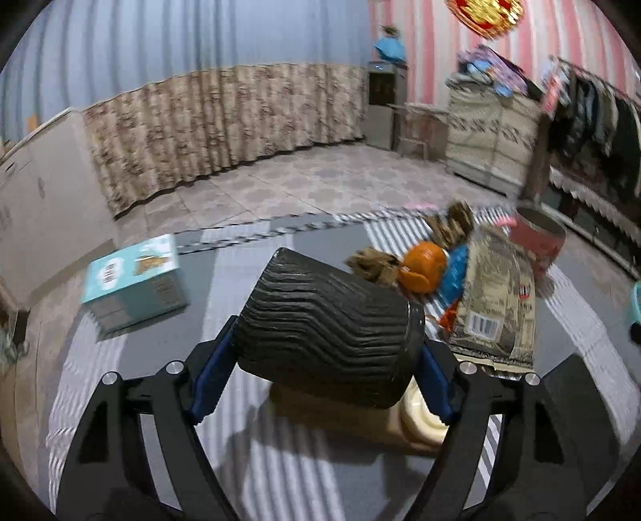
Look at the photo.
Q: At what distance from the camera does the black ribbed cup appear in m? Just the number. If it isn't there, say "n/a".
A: 0.1
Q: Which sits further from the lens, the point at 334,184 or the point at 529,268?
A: point at 334,184
